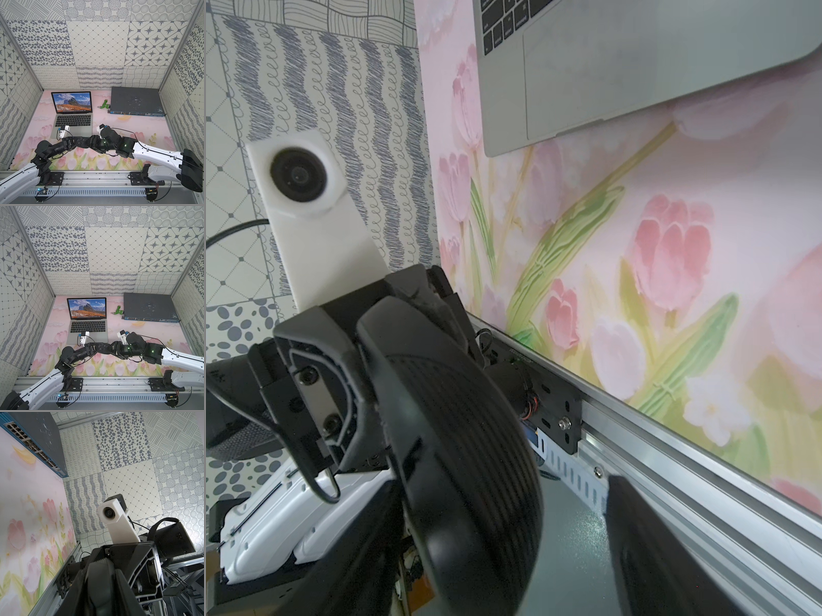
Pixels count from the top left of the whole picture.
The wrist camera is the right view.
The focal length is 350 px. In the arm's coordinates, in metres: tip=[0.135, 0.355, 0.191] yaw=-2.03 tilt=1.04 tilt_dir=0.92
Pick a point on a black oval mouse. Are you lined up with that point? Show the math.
Black oval mouse: at (468, 453)
Going straight down, the gripper lands at: (800, 348)
Offset right in the image: about 0.011 m (measured in the arm's xy plane; from this camera angle, the point appears left of the landing spot)
Offset up in the image: about 0.028 m (measured in the arm's xy plane; from this camera angle, the point appears below the landing spot)
Image right, in the arm's axes = (cos(yaw), sin(yaw)) = (cos(-2.03), sin(-2.03)) = (-0.443, -0.896)
Image up, in the arm's axes = (-sin(yaw), cos(yaw)) = (0.896, -0.443)
Move = offset right * image right + offset up * image up = 0.011 * (-0.443, -0.896) + 0.028 * (0.896, -0.443) = (0.020, -0.022) m
New position = tip + move = (0.135, 0.355) + (0.020, -0.022) = (0.155, 0.333) m
Length of the move = sqrt(0.020^2 + (-0.022)^2) = 0.030 m
Lined up (within 0.02 m)? 0.030 >= 0.02, so no
